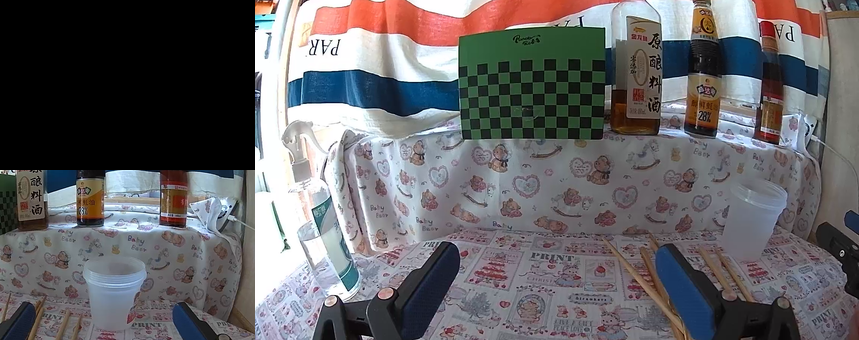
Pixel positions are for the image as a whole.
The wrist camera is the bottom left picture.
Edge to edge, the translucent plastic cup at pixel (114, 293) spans 7.7 centimeters.
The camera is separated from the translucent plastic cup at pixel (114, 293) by 21.8 centimeters.
